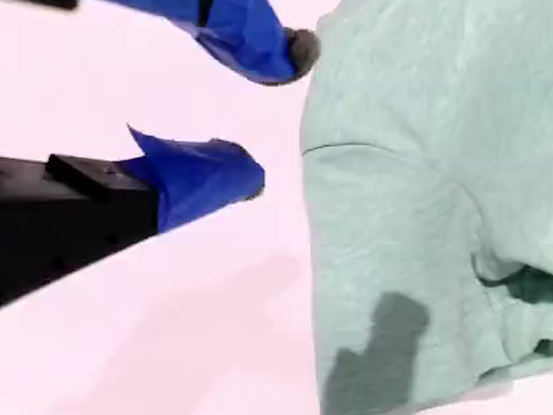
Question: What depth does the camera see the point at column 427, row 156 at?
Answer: Roughly 159 mm.

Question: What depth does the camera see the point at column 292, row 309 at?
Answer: Roughly 179 mm.

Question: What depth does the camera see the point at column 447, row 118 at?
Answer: Roughly 159 mm.

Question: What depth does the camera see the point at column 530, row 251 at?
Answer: Roughly 133 mm.

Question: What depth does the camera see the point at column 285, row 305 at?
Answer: Roughly 182 mm.

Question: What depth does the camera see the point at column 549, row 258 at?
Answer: Roughly 130 mm.

